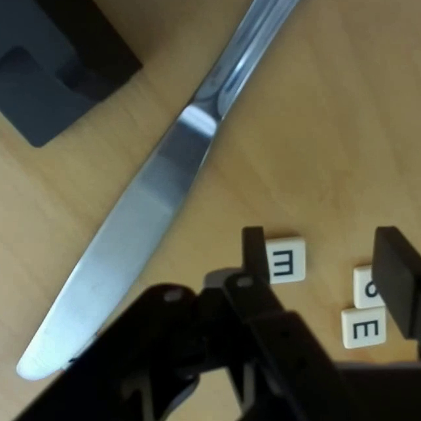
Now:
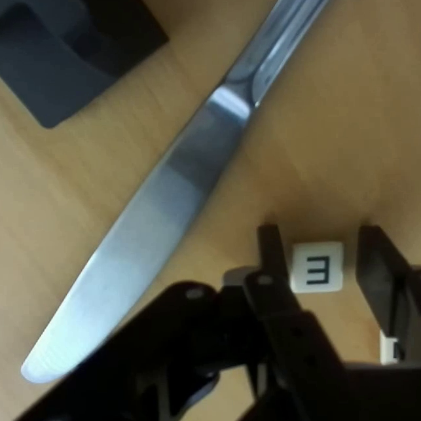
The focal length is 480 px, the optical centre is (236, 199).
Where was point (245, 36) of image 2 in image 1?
[210, 61]
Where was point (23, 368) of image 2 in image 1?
[19, 367]
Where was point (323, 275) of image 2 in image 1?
[288, 267]
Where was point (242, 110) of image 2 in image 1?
[209, 124]
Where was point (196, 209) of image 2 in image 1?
[173, 213]
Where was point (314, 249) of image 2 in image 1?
[279, 244]
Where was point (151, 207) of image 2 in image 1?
[132, 213]
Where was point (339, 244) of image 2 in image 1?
[301, 239]
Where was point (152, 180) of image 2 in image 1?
[132, 189]
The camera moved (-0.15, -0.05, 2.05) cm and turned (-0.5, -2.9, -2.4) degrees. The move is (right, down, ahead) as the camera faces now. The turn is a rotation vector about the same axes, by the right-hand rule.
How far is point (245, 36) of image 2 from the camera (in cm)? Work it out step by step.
Match in image 1: (210, 61)
Lens distortion: small
Without the rotation = (210, 61) rotated by (0.5, 2.9, 2.4) degrees = (240, 56)
Parallax in y = 56 − 36 = 20 px
Pixels from centre = 56 − 199 = -143 px
Depth = (focal length × move down − pixels from centre × move ahead) / parallax = (480 × (-0.05) − (-143) × 2.05) / 20 = (-24 − (-293.15)) / 20 = 269.15 / 20 = 13.5 cm
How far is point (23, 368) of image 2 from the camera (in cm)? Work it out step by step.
Match in image 1: (19, 367)
Lens distortion: small
Without the rotation = (19, 367) rotated by (0.5, 2.9, 2.4) degrees = (42, 350)
Parallax in x = 42 − 23 = 19 px
Pixels from centre = 42 − 236 = -194 px
Depth = (focal length × move right − pixels from centre × move ahead) / parallax = (480 × (-0.15) − (-194) × 2.05) / 19 = (-72 − (-397.7)) / 19 = 325.7 / 19 = 17.1 cm
